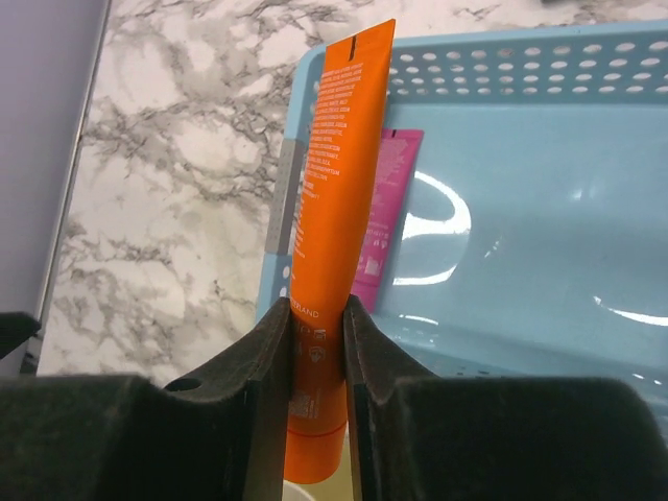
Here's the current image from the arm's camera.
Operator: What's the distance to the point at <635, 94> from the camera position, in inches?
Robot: approximately 10.0 in
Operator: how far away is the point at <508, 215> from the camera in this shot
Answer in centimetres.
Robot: approximately 29.6 cm
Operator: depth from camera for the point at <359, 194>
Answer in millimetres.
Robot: approximately 115 mm
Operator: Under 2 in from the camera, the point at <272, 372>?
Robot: no
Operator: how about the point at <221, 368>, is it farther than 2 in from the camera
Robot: yes
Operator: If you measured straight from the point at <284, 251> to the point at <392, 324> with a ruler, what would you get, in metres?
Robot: approximately 0.109 m
